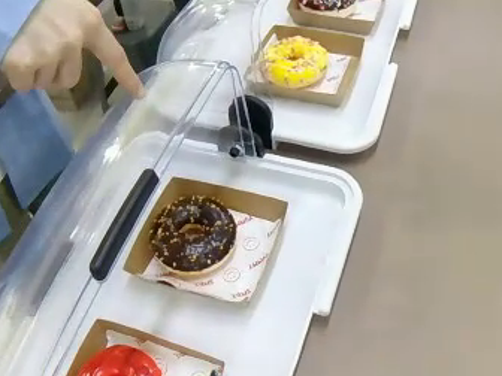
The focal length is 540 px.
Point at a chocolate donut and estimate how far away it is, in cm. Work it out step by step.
Position in the image: (194, 232)
Opposite edges: (161, 263), (225, 207)
Apparent size = √((225 - 161)² + (263 - 207)²) = 85 px
Physical size ≈ 9.3 cm
Distance from the camera = focal length × physical size / apparent size = 540 × 9.3 / 85 = 59.1 cm
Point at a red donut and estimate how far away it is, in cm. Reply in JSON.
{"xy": [121, 366], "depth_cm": 47.1}
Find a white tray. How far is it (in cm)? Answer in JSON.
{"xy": [257, 336], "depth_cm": 52.4}
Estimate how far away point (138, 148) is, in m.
0.435
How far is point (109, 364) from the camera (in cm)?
47.2
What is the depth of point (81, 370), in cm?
47.2
